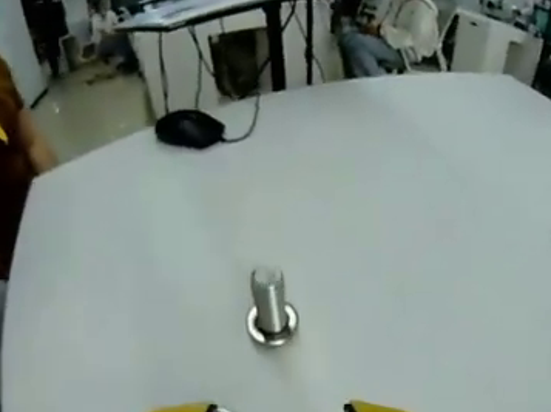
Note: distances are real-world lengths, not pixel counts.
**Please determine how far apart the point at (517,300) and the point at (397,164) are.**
Roughly 0.209m in a straight line.

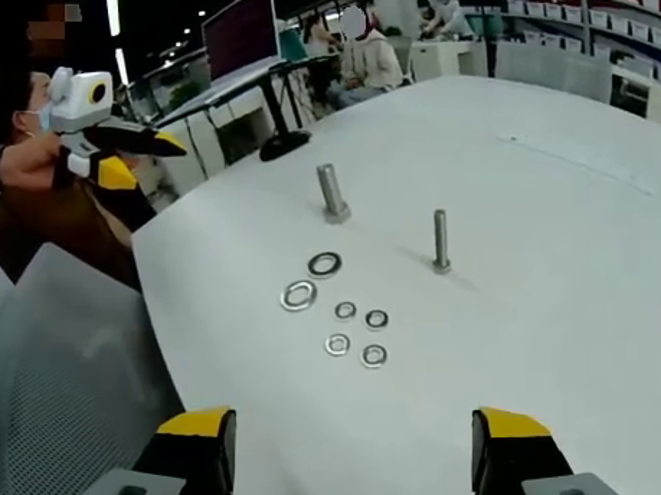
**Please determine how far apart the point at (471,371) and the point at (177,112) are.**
Roughly 0.847m in a straight line.

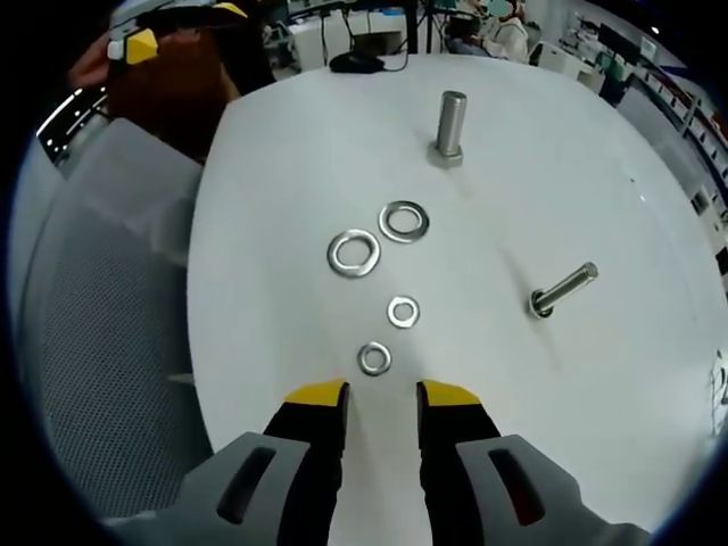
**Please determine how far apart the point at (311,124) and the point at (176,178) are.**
Roughly 0.187m in a straight line.

